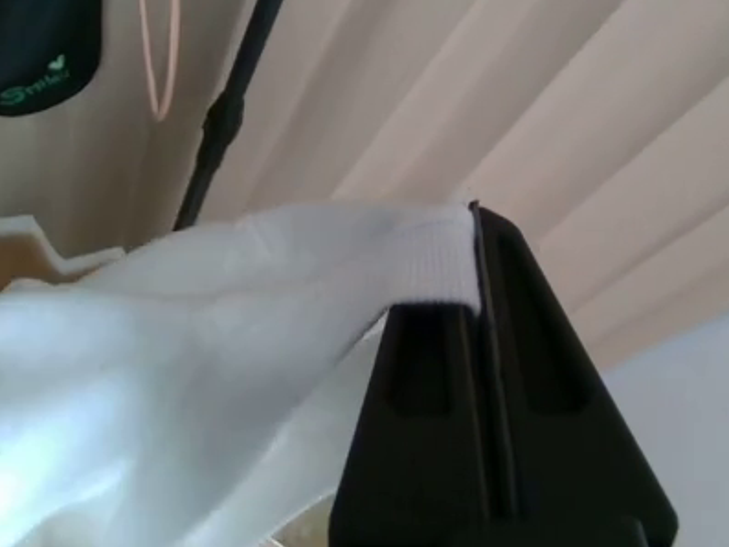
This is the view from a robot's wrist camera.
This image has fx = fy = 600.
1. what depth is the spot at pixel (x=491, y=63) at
779 millimetres
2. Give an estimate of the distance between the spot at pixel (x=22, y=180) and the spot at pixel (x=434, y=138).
834 millimetres
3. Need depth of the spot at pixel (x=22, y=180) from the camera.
1228 millimetres
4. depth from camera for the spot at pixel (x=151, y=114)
1044 millimetres
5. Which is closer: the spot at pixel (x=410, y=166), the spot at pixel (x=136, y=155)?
The spot at pixel (x=410, y=166)
